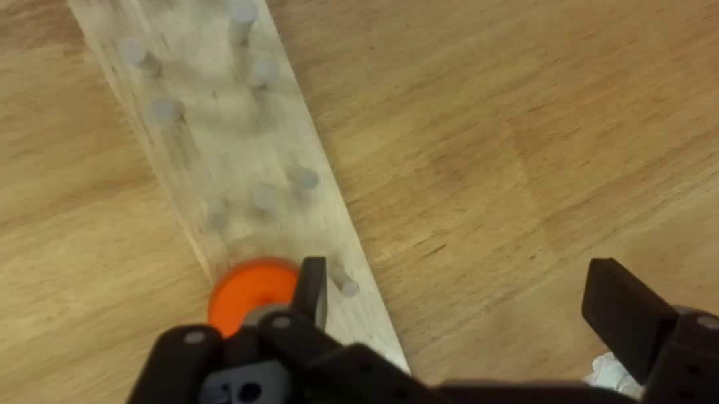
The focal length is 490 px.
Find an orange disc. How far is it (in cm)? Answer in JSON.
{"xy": [258, 283], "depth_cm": 16.7}
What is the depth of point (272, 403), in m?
0.116
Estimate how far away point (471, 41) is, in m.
0.188
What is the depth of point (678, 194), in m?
0.232
